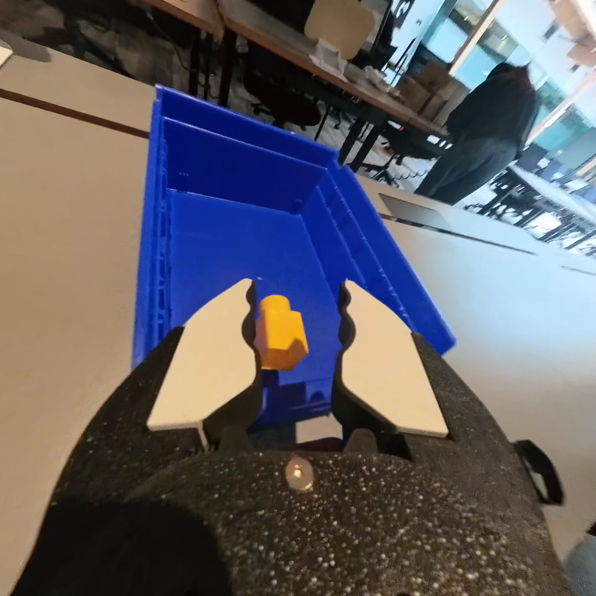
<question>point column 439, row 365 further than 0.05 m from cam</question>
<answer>yes</answer>
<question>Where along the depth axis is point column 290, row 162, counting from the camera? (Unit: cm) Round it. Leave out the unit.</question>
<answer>32</answer>
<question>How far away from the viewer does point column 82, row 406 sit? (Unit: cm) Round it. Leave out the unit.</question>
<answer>16</answer>
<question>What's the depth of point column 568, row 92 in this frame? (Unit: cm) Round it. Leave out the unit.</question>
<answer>451</answer>
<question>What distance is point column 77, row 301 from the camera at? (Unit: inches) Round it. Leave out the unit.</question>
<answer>8</answer>
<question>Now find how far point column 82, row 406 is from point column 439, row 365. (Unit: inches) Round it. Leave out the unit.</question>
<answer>8</answer>
